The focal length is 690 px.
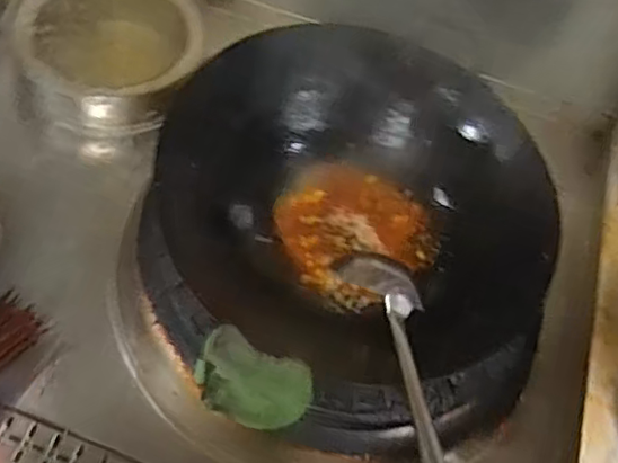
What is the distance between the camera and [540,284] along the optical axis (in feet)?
2.549

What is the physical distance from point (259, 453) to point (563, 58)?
0.878m

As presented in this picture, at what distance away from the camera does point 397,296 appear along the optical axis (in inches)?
28.62

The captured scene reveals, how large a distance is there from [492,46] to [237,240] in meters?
0.750

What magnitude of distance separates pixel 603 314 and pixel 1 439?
757mm

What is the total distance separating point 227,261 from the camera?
781 millimetres

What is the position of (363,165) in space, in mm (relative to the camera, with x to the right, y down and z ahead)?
(69, -87, 907)

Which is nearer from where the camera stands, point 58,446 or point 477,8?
point 58,446

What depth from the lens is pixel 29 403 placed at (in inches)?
30.85

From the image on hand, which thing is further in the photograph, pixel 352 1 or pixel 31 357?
pixel 352 1

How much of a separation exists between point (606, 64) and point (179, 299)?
2.813ft

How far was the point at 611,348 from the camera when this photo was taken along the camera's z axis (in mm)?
904

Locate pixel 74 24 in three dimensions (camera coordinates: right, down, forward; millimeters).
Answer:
(-359, -318, 1028)

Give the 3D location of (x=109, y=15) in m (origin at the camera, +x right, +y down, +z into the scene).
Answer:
(-0.311, -0.337, 1.049)

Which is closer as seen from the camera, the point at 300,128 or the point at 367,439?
the point at 367,439

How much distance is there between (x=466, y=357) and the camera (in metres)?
0.771

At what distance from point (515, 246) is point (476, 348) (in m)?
0.120

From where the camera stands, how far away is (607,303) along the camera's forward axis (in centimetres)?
94.0

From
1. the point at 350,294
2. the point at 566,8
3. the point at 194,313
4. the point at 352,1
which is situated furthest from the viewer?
the point at 352,1

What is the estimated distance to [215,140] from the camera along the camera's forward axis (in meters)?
0.822

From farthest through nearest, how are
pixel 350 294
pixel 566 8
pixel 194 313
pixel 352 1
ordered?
1. pixel 352 1
2. pixel 566 8
3. pixel 350 294
4. pixel 194 313

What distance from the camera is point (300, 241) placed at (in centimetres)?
87.0

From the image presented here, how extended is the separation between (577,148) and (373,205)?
465 millimetres
